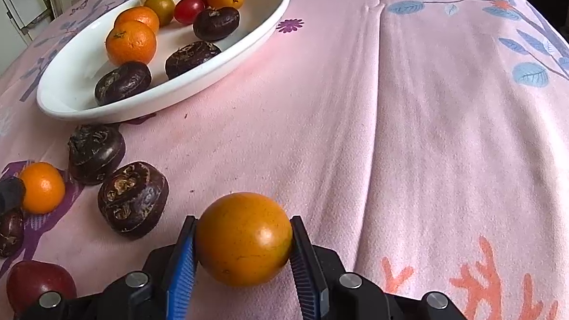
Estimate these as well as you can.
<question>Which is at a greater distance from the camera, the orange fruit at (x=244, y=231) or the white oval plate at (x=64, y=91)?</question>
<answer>It would be the white oval plate.</answer>
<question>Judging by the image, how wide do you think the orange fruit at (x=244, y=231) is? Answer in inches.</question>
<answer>roughly 1.4 in</answer>
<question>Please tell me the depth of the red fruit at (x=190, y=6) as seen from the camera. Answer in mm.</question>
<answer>271 mm from the camera.</answer>
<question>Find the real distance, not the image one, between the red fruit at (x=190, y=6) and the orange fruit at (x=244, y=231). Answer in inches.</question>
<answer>Around 9.8 in, point to point.</answer>
